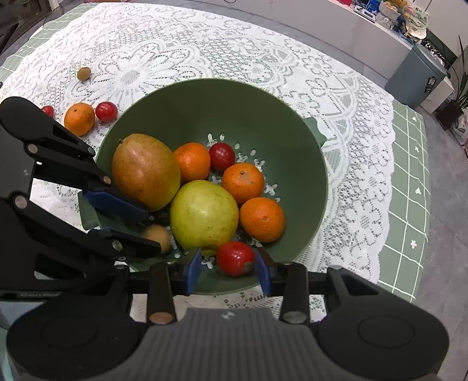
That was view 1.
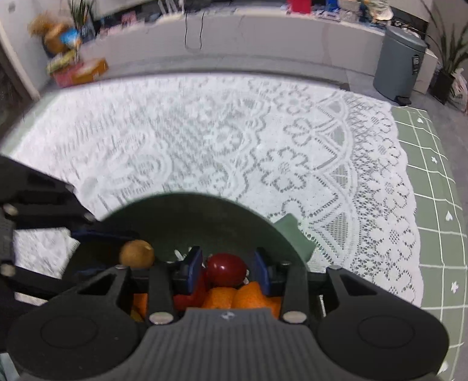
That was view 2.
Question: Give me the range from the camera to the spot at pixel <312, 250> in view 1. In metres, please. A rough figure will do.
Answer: 0.24

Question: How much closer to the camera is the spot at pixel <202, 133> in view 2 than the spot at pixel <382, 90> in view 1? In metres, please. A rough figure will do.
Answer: 0.07

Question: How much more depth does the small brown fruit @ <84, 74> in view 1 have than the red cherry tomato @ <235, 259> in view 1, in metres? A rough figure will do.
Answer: 0.13

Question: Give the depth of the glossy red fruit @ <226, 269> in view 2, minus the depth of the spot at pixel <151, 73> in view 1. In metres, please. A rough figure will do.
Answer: -0.14

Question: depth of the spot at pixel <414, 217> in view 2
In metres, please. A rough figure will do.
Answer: 0.21

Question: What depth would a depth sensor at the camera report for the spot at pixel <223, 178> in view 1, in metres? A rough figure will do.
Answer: 0.23

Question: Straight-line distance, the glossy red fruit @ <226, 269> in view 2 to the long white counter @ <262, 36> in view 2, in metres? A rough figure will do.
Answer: 1.43

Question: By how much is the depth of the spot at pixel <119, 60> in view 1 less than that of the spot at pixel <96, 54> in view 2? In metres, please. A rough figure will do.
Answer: 1.14

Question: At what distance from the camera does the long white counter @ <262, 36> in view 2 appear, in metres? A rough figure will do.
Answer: 1.16

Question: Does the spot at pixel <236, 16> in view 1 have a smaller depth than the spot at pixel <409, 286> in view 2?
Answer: no

